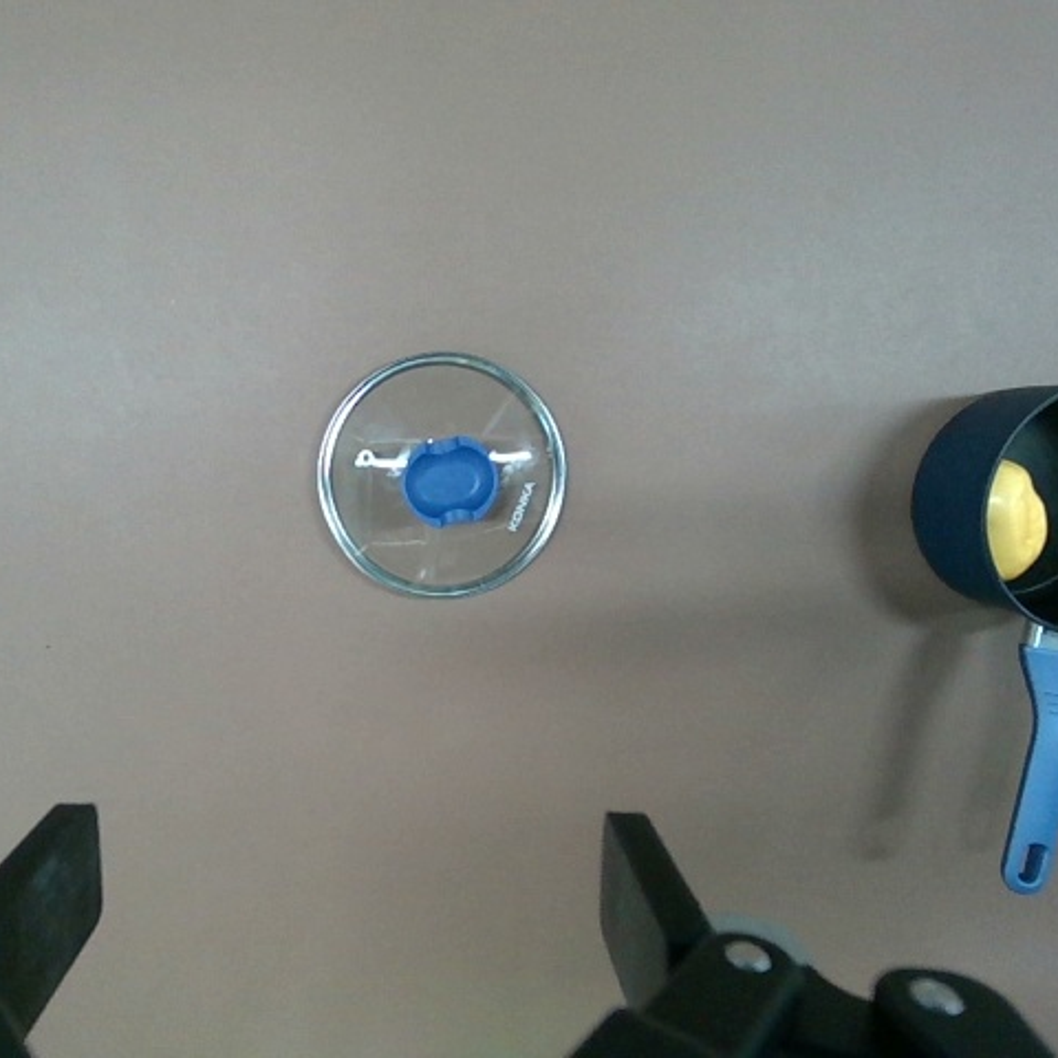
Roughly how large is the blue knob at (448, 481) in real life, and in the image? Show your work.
Actual size ~ 6.1 cm
Endpoints: (403, 490), (496, 473)
Apparent size = sqrt((496 - 403)**2 + (490 - 473)**2) = 95 px
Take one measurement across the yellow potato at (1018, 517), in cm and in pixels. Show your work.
Actual size ~ 8.0 cm
Endpoints: (1018, 463), (1018, 576)
Apparent size = 576 - 463 = 113 px
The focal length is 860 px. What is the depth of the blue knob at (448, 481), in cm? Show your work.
Distance from the camera = focal length * actual size / apparent size = 860 * 6.1 / 95 = 55.2 cm
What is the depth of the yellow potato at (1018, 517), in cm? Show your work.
Distance from the camera = focal length * actual size / apparent size = 860 * 8.0 / 113 = 60.9 cm
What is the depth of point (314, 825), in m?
0.632
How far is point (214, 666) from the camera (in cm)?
61.4
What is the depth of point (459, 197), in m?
0.579
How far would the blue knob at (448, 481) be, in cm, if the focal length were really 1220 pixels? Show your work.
Distance from the camera = focal length * actual size / apparent size = 1220 * 6.1 / 95 = 78.3 cm
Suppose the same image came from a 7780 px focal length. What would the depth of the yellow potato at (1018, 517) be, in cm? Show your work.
Distance from the camera = focal length * actual size / apparent size = 7780 * 8.0 / 113 = 550.8 cm
